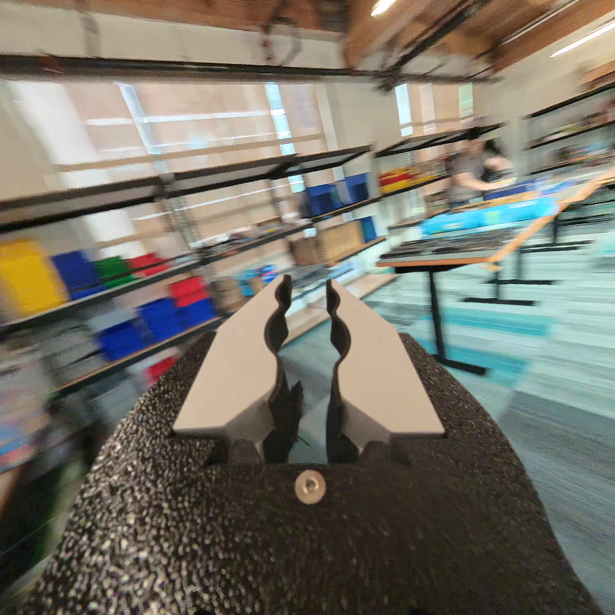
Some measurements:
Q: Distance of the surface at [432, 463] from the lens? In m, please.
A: Roughly 0.06 m.
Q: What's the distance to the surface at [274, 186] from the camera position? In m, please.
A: Roughly 3.10 m.
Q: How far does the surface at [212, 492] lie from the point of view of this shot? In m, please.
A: Roughly 0.05 m.
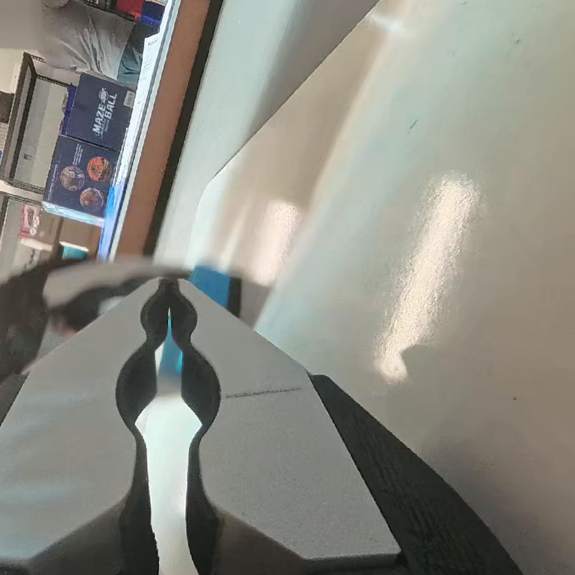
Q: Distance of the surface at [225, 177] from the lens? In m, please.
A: Roughly 0.32 m.
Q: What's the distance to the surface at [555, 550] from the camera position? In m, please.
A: Roughly 0.08 m.
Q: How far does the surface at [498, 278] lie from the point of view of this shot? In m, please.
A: Roughly 0.10 m.
